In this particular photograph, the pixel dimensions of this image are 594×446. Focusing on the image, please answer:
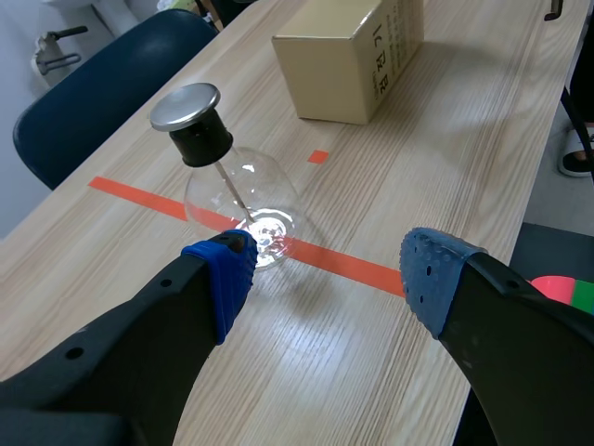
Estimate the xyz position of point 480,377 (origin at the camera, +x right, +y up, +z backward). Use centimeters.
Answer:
(5.0, -4.1, -10.0)

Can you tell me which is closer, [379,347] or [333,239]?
[379,347]

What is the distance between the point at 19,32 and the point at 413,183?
8.856ft

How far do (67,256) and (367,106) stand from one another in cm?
38.8

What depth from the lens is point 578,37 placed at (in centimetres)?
38.9

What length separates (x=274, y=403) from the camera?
25.6cm

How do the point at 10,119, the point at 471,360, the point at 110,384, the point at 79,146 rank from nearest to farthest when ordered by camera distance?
1. the point at 110,384
2. the point at 471,360
3. the point at 79,146
4. the point at 10,119

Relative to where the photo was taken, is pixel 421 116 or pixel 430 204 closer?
pixel 430 204

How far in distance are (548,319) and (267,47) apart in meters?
0.630

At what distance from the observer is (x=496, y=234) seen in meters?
0.281

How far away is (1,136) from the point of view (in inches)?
65.31

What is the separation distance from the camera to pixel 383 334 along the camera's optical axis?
0.859 ft

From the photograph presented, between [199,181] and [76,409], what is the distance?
0.226 m

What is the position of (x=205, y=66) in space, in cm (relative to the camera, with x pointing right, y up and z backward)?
(-16.5, 28.8, -63.5)

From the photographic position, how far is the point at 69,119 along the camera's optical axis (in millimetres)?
585

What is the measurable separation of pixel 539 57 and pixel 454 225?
0.243 metres

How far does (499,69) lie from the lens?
39.6 cm

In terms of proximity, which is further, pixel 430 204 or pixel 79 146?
pixel 79 146

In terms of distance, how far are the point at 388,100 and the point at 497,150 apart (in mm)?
143

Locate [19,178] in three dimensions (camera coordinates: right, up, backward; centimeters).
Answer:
(-131.0, 24.2, -168.2)

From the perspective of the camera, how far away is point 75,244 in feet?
1.440

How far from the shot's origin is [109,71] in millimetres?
634

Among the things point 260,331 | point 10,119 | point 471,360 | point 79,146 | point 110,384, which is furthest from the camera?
point 10,119
